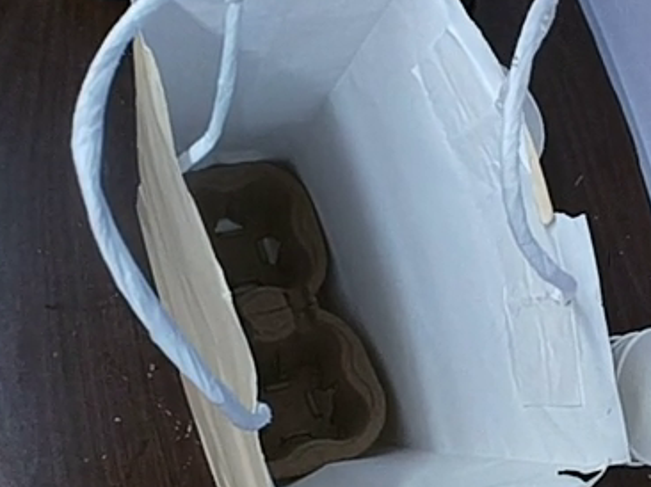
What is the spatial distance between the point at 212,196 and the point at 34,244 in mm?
134

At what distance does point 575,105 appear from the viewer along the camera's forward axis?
1.911 feet

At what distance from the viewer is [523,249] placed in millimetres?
208

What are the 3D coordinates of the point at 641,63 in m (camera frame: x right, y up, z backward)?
(0.360, 0.205, -0.603)

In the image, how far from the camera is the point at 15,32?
1.400 feet

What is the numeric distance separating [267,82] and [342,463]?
21.3cm

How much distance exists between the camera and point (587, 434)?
196 mm

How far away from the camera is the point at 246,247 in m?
0.442

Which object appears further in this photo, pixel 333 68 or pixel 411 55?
pixel 333 68

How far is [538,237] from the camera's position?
0.692 feet

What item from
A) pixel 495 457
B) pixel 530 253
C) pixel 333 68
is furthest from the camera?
pixel 333 68

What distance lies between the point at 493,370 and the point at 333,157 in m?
0.164

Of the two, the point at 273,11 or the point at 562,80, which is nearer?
the point at 273,11

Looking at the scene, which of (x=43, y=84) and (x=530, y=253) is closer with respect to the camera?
(x=530, y=253)

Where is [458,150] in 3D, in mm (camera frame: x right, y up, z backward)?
(55, 39, -247)

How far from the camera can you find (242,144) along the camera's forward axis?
38.4 cm

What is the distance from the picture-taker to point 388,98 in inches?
10.99

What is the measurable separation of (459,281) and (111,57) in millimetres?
204

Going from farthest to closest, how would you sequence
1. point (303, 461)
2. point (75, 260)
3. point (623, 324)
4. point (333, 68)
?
point (623, 324), point (75, 260), point (303, 461), point (333, 68)

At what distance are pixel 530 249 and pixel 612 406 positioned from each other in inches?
2.49

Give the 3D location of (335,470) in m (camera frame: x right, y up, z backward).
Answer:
(0.004, -0.126, -0.321)

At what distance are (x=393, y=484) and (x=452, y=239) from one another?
11.9cm

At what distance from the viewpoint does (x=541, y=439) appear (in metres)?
0.224
